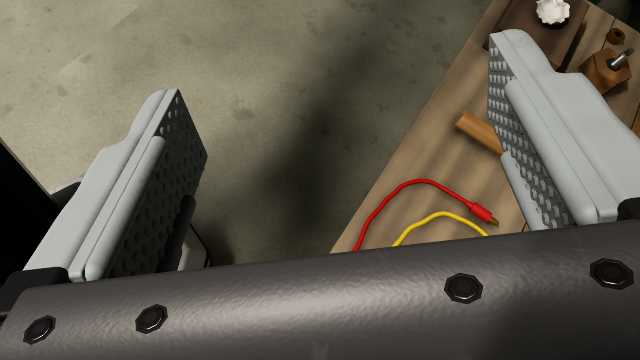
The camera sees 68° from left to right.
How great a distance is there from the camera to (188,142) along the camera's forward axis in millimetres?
151

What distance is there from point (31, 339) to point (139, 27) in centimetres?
175.6

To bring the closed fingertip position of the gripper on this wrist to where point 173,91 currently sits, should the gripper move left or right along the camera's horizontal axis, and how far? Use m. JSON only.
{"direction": "left", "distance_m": 0.050}

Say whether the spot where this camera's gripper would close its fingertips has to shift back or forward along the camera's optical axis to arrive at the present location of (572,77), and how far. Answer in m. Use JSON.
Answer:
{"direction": "back", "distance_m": 0.043}

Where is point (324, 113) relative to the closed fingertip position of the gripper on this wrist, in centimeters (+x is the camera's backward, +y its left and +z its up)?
(-148.9, -1.1, 20.6)

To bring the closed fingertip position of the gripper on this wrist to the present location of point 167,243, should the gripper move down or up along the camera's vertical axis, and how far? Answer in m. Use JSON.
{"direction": "down", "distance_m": 0.043}

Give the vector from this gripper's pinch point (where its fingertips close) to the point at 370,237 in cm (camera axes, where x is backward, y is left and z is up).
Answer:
(-43.0, -5.8, -9.6)

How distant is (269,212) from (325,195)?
0.191 m

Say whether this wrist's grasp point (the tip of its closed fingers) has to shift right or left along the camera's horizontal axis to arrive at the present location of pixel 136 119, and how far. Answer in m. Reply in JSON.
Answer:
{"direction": "left", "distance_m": 0.058}

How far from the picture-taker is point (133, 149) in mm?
124

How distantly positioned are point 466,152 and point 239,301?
636 millimetres

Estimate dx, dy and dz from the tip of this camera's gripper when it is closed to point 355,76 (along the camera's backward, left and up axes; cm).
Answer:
(-157.9, -12.6, 35.5)

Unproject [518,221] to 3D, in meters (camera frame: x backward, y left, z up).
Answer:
(-0.633, -0.267, -0.056)

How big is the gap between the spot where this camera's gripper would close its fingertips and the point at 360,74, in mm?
1635

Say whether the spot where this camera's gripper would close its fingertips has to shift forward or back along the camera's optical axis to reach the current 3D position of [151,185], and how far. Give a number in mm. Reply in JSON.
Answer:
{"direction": "back", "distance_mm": 28}

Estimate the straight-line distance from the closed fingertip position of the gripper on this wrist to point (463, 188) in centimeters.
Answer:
52.2

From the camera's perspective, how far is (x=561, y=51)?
708 millimetres

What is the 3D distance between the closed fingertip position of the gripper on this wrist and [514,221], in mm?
551

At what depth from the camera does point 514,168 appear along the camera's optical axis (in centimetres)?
12.3

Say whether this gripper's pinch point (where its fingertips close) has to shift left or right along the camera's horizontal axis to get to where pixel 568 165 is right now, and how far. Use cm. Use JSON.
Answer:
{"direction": "right", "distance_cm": 4.2}
